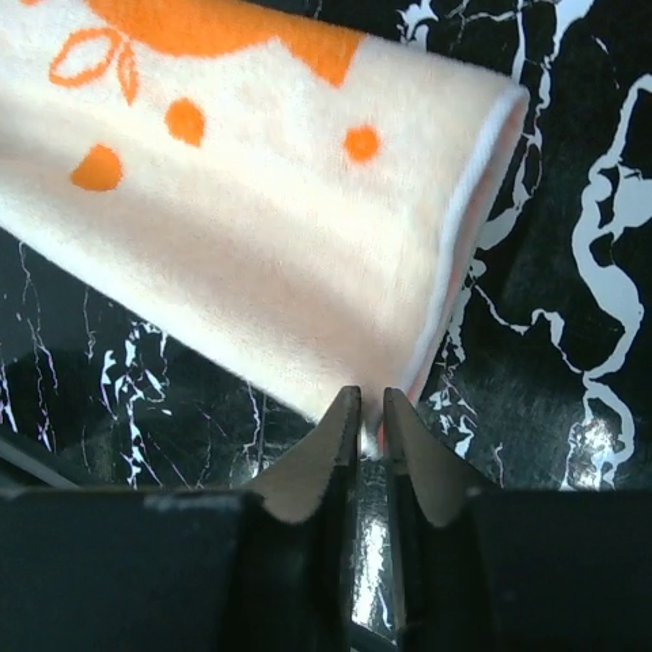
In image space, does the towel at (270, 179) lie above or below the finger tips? above
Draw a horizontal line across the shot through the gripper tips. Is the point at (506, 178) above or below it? above
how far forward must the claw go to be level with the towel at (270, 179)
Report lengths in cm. 7.7
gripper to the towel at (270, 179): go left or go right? left
